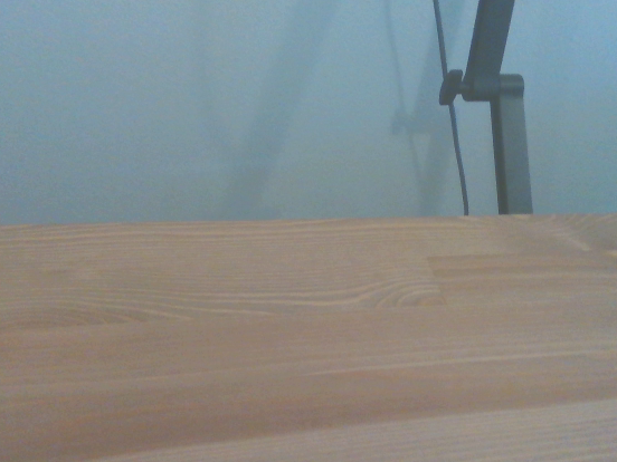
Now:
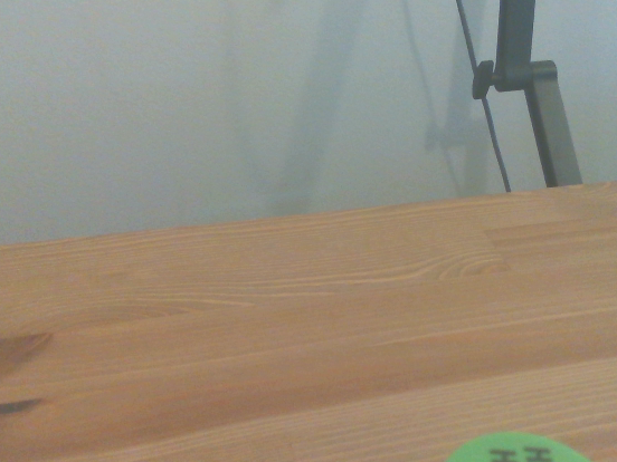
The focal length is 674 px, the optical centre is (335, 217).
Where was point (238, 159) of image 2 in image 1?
[200, 123]
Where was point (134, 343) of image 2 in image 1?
[70, 352]
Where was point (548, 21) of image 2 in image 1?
[527, 23]
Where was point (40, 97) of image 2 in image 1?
out of view
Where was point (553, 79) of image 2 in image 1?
[519, 94]
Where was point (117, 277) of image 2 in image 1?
[60, 275]
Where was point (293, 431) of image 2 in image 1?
[215, 461]
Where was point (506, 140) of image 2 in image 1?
[470, 132]
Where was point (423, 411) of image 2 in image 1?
[340, 449]
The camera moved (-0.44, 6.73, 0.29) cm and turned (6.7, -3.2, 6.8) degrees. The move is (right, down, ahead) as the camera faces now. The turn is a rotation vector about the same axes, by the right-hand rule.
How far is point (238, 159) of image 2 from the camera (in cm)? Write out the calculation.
In image 1: (200, 123)
Lens distortion: small
Without the rotation = (200, 123) rotated by (-6.7, 3.2, -6.8) degrees = (234, 217)
Parallax in y = 217 − 159 = 58 px
Pixels from centre = 217 − 217 = 0 px
Depth = (focal length × move down − pixels from centre × move ahead) / parallax = (674 × 6.73 − 0 × 0.29) / 58 = (4536.02 − 0) / 58 = 4536.02 / 58 = 78.2 cm
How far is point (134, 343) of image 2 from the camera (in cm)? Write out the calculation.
In image 1: (70, 352)
Lens distortion: small
Without the rotation = (70, 352) rotated by (-6.7, 3.2, -6.8) degrees = (127, 462)
Parallax in y = 462 − 343 = 119 px
Pixels from centre = 462 − 217 = 245 px
Depth = (focal length × move down − pixels from centre × move ahead) / parallax = (674 × 6.73 − 245 × 0.29) / 119 = (4536.02 − 71.05) / 119 = 4464.97 / 119 = 37.5 cm
